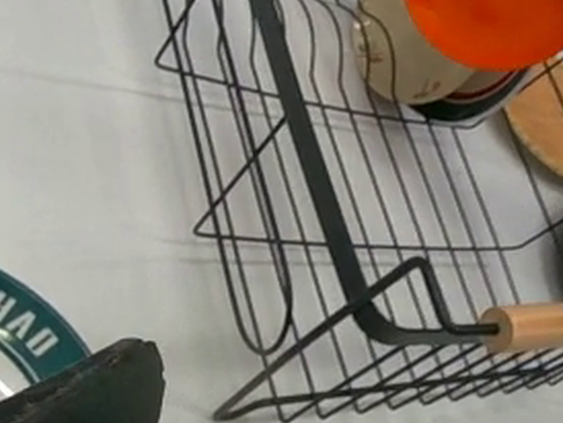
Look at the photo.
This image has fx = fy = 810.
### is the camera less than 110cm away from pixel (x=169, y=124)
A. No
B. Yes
B

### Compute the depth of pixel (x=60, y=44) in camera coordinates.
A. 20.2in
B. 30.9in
A

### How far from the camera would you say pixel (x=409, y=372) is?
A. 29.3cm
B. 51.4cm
B

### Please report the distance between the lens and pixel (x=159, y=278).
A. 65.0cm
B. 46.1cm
B

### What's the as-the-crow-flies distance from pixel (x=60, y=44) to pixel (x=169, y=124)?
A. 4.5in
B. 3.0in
B

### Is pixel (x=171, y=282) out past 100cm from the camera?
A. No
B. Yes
A

